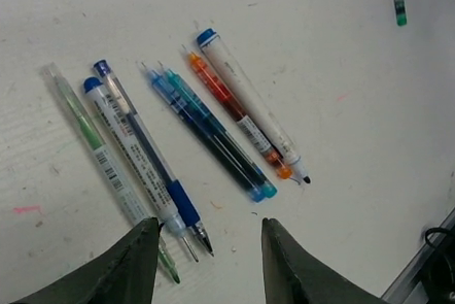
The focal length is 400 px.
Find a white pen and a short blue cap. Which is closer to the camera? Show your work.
White pen: at (98, 93), depth ≈ 22.6 cm
Short blue cap: at (207, 35), depth ≈ 27.8 cm
Comparison: 22.6 < 27.8
Closer: white pen
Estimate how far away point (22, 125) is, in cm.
20.9
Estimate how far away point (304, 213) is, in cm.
31.4
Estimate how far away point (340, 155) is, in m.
0.353
